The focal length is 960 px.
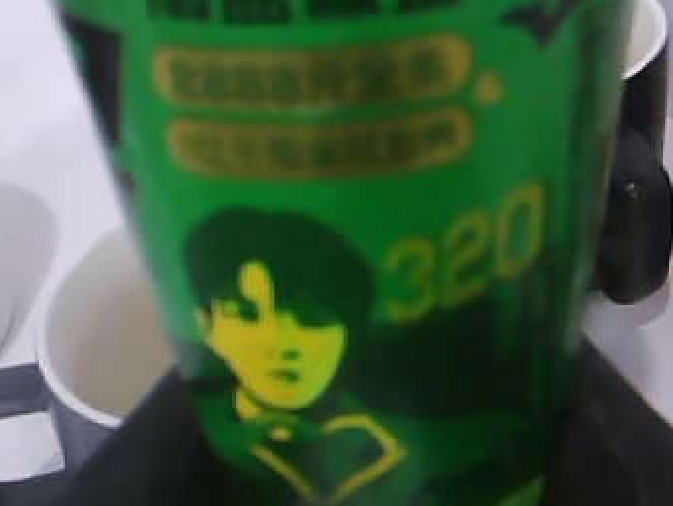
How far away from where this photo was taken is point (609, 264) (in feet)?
1.036

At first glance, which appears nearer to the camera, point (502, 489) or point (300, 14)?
point (300, 14)

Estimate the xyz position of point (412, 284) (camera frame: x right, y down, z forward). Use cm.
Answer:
(0.6, 0.3, 7.7)

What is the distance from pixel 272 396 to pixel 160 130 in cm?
2.7

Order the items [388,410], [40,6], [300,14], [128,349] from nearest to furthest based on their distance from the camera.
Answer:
[300,14] < [388,410] < [128,349] < [40,6]

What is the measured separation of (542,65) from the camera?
2.73 inches

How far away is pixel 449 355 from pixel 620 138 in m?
0.221

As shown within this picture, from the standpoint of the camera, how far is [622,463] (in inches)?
3.34

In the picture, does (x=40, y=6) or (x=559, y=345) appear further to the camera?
(x=40, y=6)

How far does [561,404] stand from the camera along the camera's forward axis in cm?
9.7

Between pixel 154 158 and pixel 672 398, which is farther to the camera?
pixel 672 398

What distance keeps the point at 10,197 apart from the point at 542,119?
1.359 feet

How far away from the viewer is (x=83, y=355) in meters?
0.261

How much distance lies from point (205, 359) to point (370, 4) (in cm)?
3.8

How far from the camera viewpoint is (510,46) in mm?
67

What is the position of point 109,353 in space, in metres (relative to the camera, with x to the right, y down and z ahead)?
(-0.062, 0.027, 0.274)

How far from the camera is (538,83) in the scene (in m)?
0.070

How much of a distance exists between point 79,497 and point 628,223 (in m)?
0.241

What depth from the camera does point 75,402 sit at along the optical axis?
0.228 meters

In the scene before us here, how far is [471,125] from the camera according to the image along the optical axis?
70 mm

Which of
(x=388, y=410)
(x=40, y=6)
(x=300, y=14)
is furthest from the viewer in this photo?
(x=40, y=6)

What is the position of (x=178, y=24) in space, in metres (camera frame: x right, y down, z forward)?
(-0.011, -0.015, 0.065)
